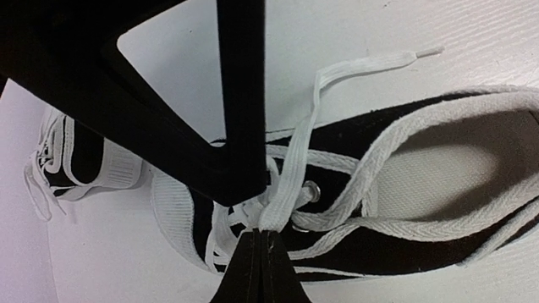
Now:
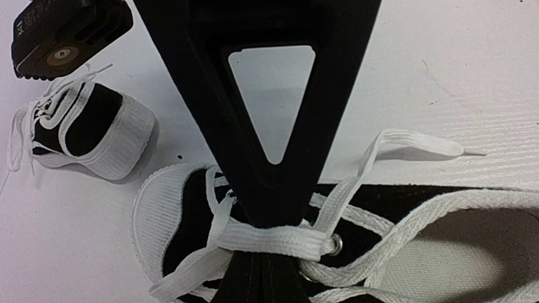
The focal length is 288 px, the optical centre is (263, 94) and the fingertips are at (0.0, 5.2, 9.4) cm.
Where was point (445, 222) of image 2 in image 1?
[416, 139]
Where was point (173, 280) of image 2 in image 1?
[209, 258]
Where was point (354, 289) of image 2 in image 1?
[347, 225]
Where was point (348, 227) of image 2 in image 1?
[319, 172]
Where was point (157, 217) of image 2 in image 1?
[174, 209]
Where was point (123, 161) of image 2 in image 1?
[129, 168]
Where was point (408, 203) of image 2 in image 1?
[368, 135]
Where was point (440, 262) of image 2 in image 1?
[432, 169]
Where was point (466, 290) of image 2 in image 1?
[466, 189]
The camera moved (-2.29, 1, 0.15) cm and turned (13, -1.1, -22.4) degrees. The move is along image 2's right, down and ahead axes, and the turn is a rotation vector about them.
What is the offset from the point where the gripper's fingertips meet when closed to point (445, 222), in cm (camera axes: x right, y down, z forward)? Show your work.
Same point in image 1: (416, 139)
Lens distortion: too large to triangulate
Depth ~ 10.0 cm
Right of the camera ~ 7.9 cm
Down from the camera ~ 5.6 cm
From the fingertips = (right, down, depth) - fingertips = (7.9, 5.6, 10.0) - (0.0, 5.2, 9.4) = (7.9, 0.4, 0.6) cm
Between the fingers? no
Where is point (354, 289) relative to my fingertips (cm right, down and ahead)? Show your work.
Same point in image 1: (347, 225)
Lens distortion: too large to triangulate
Depth ~ 8.0 cm
Right of the camera ~ 3.1 cm
Down from the camera ~ 6.6 cm
From the fingertips = (right, down, depth) - fingertips = (3.1, 6.6, 8.0) - (0.0, 5.2, 9.4) = (3.1, 1.4, -1.4) cm
Between the fingers? maybe
